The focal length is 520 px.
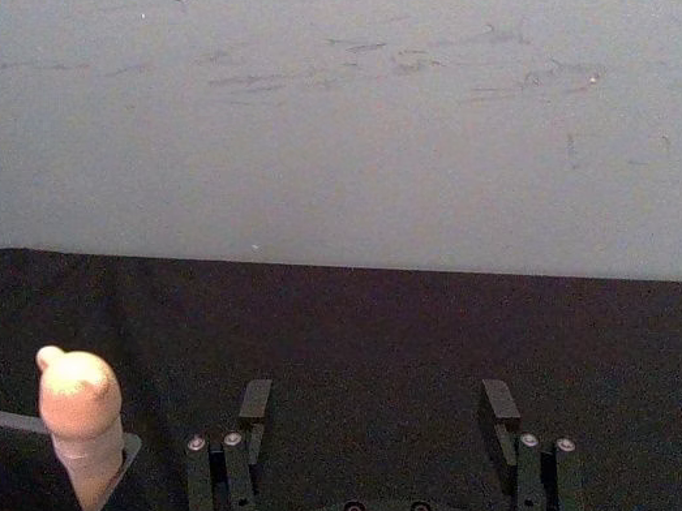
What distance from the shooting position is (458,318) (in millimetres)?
377

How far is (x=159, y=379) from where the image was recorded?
357mm

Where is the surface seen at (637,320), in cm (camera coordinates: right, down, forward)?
(21.2, 4.6, 36.2)

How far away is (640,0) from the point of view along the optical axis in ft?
0.98

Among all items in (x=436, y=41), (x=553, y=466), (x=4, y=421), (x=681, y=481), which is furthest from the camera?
(x=436, y=41)

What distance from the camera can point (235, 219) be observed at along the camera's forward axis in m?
0.45

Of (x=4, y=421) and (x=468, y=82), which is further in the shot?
(x=468, y=82)

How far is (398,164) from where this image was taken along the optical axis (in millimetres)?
391

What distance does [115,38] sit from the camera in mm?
383

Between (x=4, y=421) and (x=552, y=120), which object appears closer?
(x=4, y=421)

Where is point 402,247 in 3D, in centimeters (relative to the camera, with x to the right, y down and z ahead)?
(5.2, -0.8, 43.0)

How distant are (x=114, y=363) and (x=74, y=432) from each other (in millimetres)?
267

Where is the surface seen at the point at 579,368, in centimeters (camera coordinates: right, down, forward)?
(15.7, 7.4, 33.6)

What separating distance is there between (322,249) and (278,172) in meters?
0.08

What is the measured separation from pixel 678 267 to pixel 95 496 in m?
0.41

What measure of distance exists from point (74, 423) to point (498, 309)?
31.3cm

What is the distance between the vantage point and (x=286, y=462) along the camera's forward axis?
30.7 centimetres

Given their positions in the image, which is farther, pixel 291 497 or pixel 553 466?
pixel 291 497

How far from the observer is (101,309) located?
42.0 centimetres

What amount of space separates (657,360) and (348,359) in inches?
8.07

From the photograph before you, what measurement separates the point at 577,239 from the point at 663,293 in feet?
0.24

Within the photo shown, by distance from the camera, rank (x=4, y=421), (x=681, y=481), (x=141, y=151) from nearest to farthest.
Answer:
(x=4, y=421) < (x=681, y=481) < (x=141, y=151)

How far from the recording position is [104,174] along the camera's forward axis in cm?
45.4
